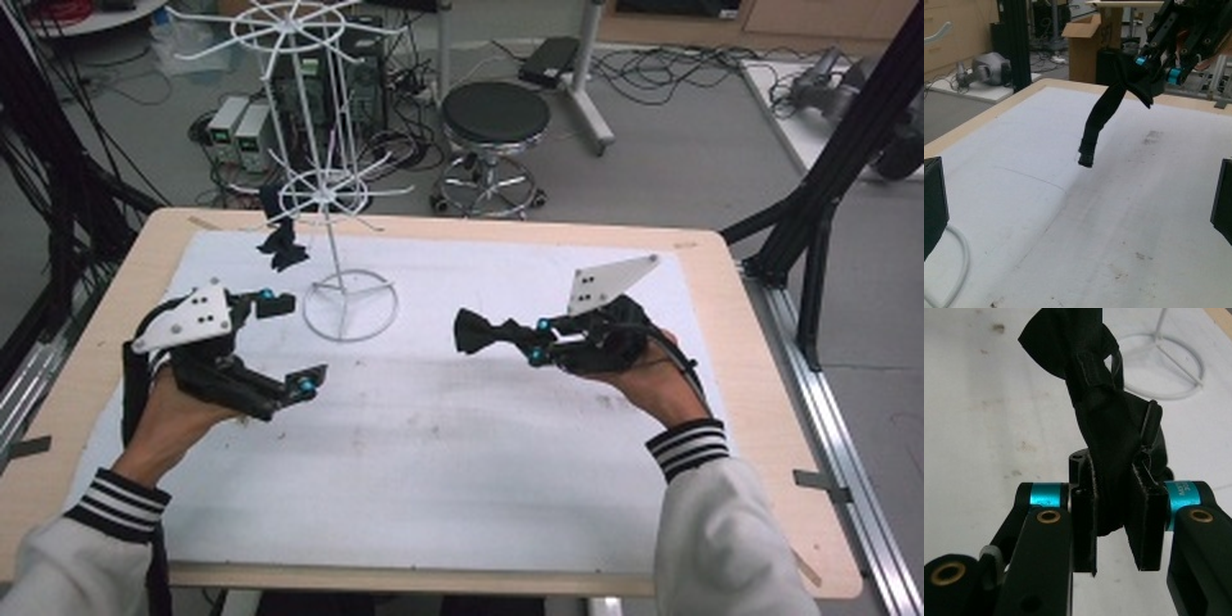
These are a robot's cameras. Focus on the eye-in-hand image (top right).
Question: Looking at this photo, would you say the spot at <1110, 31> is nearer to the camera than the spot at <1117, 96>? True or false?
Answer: False

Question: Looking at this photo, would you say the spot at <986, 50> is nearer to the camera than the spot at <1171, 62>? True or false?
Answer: False

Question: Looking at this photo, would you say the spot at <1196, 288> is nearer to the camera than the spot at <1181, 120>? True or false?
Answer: True

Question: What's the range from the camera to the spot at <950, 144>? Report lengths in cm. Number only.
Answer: 48.4

